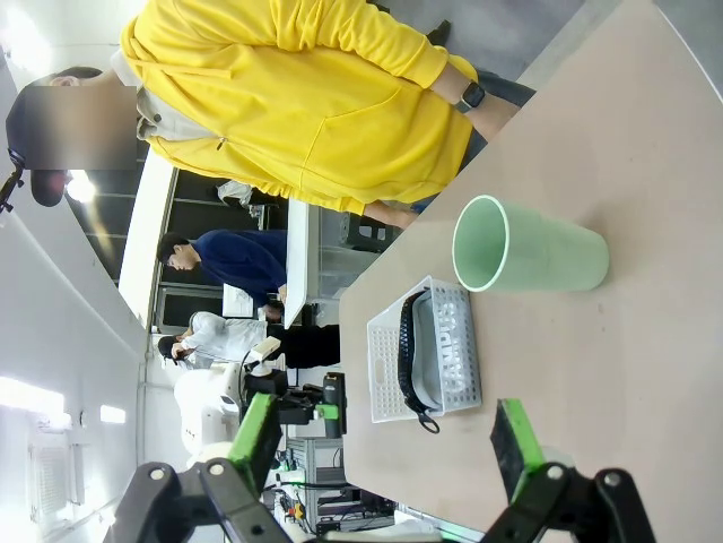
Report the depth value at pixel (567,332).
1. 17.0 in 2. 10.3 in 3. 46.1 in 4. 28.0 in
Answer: 1
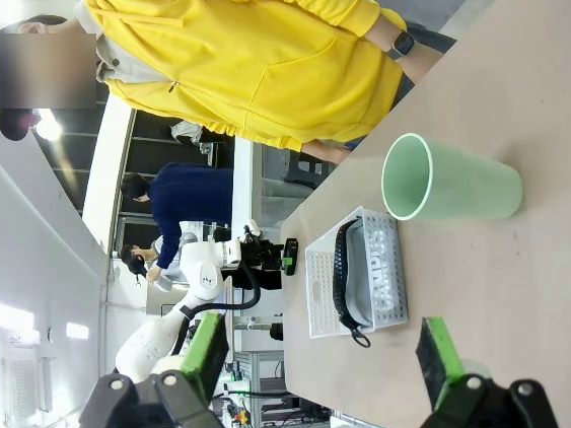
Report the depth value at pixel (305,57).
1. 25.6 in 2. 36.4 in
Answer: 1
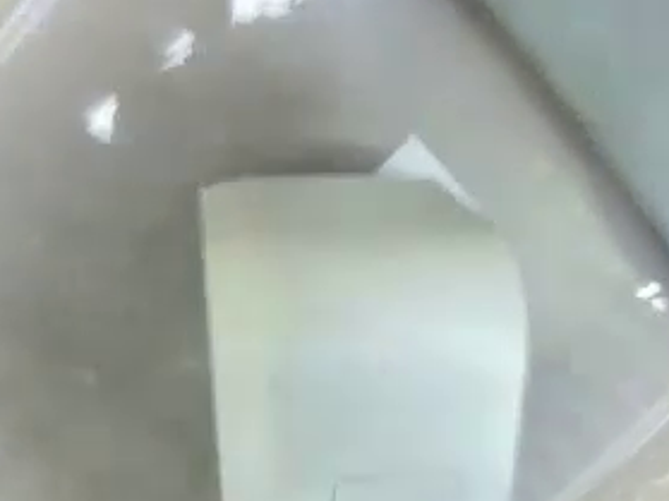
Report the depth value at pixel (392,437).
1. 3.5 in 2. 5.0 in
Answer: 2
